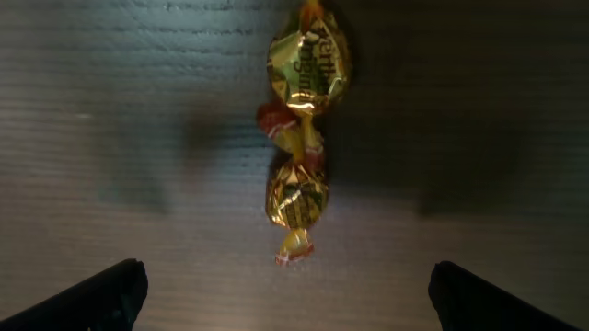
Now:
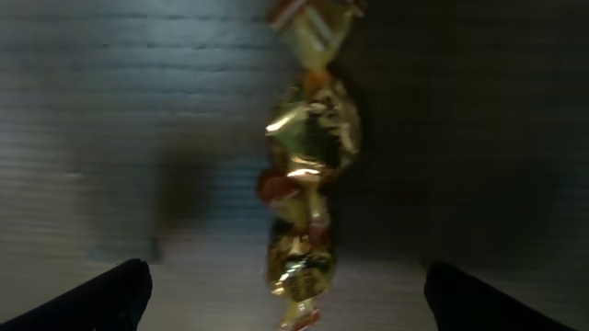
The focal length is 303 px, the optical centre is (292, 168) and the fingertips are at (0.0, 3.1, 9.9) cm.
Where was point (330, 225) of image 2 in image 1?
[324, 157]
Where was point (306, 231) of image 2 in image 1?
[302, 161]
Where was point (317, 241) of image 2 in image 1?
[311, 168]
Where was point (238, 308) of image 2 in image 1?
[240, 246]
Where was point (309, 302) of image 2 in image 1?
[304, 234]
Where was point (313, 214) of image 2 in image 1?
[308, 143]
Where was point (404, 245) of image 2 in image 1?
[393, 180]
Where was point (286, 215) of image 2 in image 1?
[284, 145]
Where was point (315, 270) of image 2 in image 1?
[309, 198]
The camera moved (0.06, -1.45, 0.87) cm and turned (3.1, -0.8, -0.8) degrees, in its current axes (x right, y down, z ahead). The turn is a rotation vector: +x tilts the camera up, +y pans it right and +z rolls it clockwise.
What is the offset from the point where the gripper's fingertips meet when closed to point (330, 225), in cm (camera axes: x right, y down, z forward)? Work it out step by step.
In image 1: (324, 157)
Lens distortion: small
Without the rotation = (324, 157) rotated by (-3.1, 0.8, 0.8) degrees = (328, 174)
Shift in y = 174 - 225 = -51 px
Pixels from centre = 174 - 168 = 6 px
Depth = (focal length * move down - pixels from centre * move ahead) / shift = (303 * (-1.45) - 6 * 0.87) / (-51) = (-439.35 - 5.22) / (-51) = -444.57 / (-51) = 8.7 cm
Right of the camera = (x - centre x) * depth / focal length = (330 - 292) * 8.7 / 303 = 1.1 cm
Down from the camera = (y - centre y) * depth / focal length = (225 - 168) * 8.7 / 303 = 1.6 cm
Offset = (right, down, depth) - fingertips = (1.1, 1.6, 8.7) - (0.0, 3.1, 9.9) = (1.1, -1.5, -1.2) cm
If I closed now, would that point be between the fingertips? no
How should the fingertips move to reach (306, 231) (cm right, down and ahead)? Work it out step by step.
In image 1: (302, 161)
Lens distortion: small
Without the rotation = (302, 161) rotated by (-3.1, 0.8, 0.8) degrees = (306, 178)
Shift in y = 178 - 231 = -53 px
Pixels from centre = 178 - 168 = 10 px
Depth = (focal length * move down - pixels from centre * move ahead) / shift = (303 * (-1.45) - 10 * 0.87) / (-53) = (-439.35 - 8.7) / (-53) = -448.05 / (-53) = 8.5 cm
Right of the camera = (x - centre x) * depth / focal length = (306 - 292) * 8.5 / 303 = 0.4 cm
Down from the camera = (y - centre y) * depth / focal length = (231 - 168) * 8.5 / 303 = 1.8 cm
Offset = (right, down, depth) - fingertips = (0.4, 1.8, 8.5) - (0.0, 3.1, 9.9) = (0.4, -1.3, -1.4) cm
If I closed now, would that point be between the fingertips? no
